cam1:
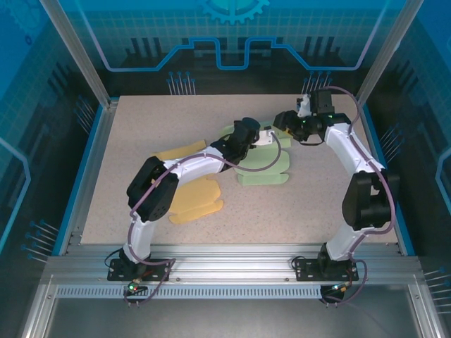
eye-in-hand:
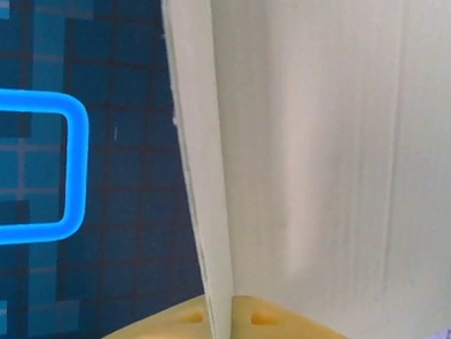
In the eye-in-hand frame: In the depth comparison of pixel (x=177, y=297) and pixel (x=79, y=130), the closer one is pixel (x=79, y=130).
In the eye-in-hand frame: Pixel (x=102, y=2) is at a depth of 363 mm.
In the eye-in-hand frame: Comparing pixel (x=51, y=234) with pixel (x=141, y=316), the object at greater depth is pixel (x=141, y=316).
